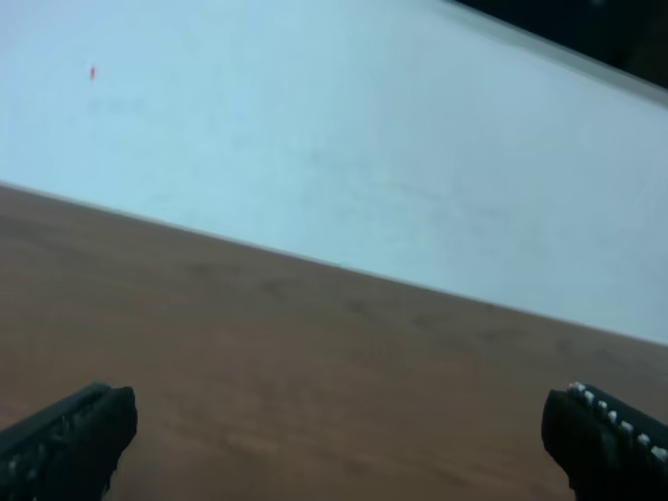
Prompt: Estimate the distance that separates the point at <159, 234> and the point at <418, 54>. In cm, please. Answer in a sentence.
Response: Between the point at <159, 234> and the point at <418, 54>, the distance is 39.3 centimetres.

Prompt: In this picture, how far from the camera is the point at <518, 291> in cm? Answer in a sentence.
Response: The point at <518, 291> appears at a camera distance of 70.8 centimetres.

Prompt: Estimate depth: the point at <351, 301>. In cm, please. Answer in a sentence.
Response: The z-distance from the camera to the point at <351, 301> is 58.3 centimetres.

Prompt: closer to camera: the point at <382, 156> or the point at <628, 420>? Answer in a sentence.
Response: When the point at <382, 156> and the point at <628, 420> are compared by distance to the camera, the closer is the point at <628, 420>.

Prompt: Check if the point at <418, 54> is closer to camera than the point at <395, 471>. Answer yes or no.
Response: No

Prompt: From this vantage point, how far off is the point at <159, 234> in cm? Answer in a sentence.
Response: From the lens, the point at <159, 234> is about 57.8 centimetres away.

